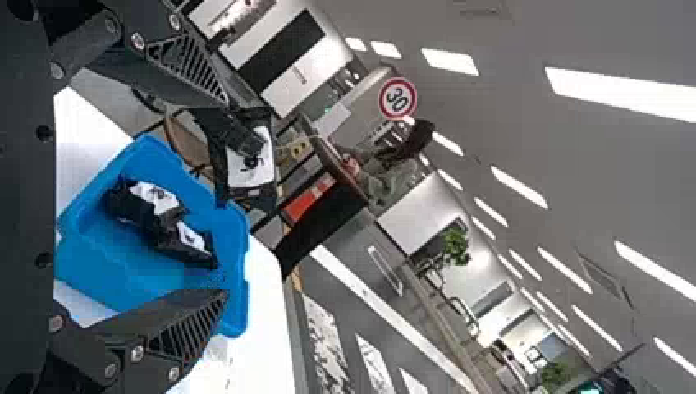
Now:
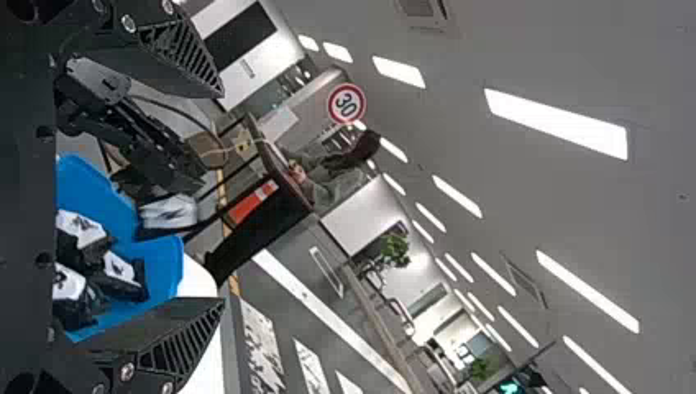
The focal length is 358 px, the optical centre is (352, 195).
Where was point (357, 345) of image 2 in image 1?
[419, 344]
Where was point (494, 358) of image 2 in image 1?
[570, 362]
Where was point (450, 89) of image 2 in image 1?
[506, 73]
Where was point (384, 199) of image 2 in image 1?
[440, 196]
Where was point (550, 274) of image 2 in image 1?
[634, 268]
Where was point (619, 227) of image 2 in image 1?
out of view
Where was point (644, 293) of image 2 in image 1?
out of view
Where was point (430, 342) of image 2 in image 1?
[497, 343]
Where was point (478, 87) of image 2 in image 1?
[539, 67]
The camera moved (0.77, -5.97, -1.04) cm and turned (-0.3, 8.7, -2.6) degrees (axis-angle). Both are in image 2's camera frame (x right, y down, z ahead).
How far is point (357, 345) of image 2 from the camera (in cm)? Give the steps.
Same point in image 1: (419, 344)
Lens distortion: small
Without the rotation = (419, 344) rotated by (0.3, -8.7, 2.6) degrees = (357, 341)
Disparity in y = 341 - 345 = -4 px, too small to triangulate
Estimated depth: about 507.7 cm
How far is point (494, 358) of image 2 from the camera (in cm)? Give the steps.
Same point in image 1: (570, 362)
Lens distortion: small
Without the rotation = (570, 362) rotated by (0.3, -8.7, 2.6) degrees = (494, 355)
Disparity in y = 355 - 358 = -3 px, too small to triangulate
Estimated depth: about 704.2 cm
